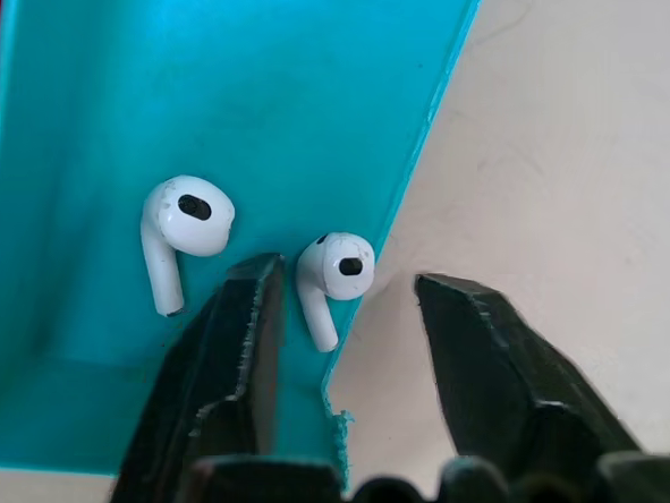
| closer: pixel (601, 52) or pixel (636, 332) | pixel (601, 52) |
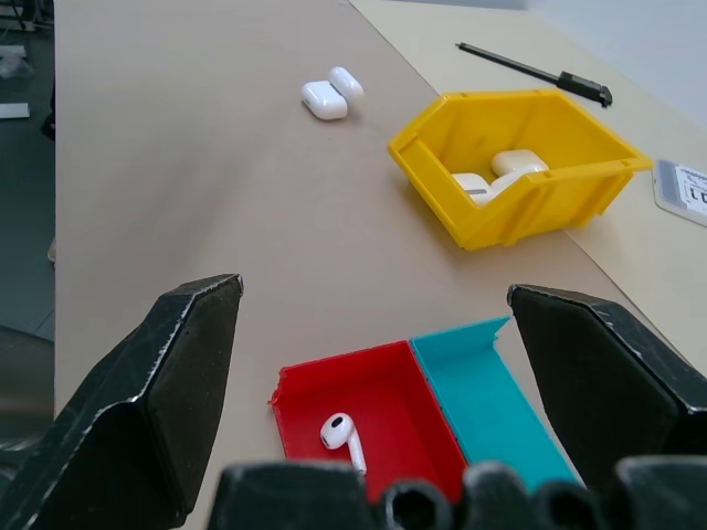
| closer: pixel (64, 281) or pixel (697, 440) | pixel (697, 440) |
